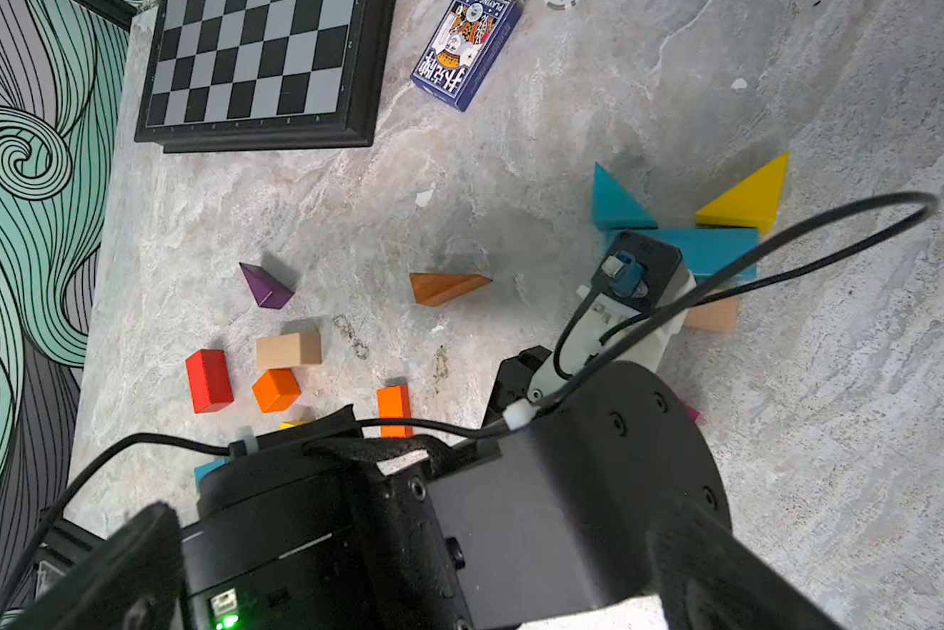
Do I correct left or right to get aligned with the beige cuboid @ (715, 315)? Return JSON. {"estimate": "right"}
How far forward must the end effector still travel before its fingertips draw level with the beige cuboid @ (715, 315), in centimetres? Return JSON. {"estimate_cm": 21.2}
